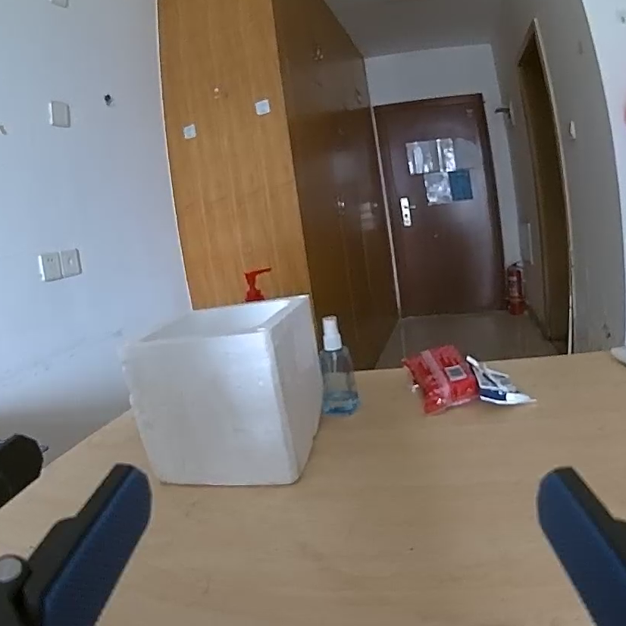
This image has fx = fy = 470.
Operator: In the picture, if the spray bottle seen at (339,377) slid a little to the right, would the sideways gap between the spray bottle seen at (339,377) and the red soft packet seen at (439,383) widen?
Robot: no
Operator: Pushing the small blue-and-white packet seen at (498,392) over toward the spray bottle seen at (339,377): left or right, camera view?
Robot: left
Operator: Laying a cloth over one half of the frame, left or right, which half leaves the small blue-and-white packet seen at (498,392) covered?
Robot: right
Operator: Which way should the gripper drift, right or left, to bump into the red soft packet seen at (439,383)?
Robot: right
